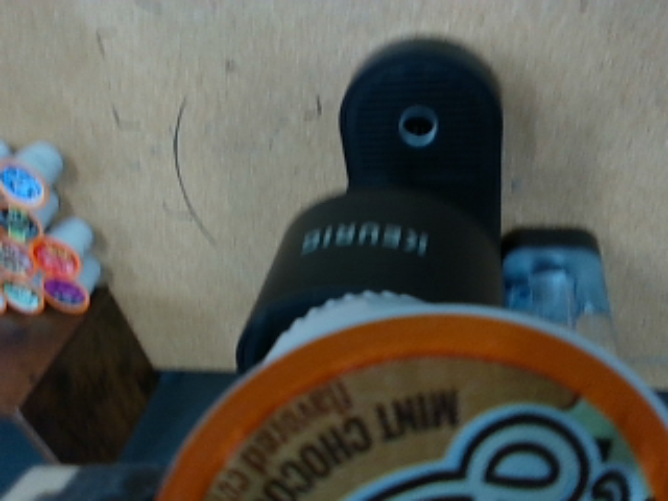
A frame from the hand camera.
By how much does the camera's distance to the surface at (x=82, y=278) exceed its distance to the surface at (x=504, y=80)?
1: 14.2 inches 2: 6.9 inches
2

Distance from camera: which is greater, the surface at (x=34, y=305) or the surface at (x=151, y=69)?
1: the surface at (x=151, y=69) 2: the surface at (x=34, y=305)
2

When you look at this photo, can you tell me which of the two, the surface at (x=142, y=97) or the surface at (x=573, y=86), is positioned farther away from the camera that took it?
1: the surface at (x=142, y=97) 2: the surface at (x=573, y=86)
1

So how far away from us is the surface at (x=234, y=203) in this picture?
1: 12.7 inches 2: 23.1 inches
2

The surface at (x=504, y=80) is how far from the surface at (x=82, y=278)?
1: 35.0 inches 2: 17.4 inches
2

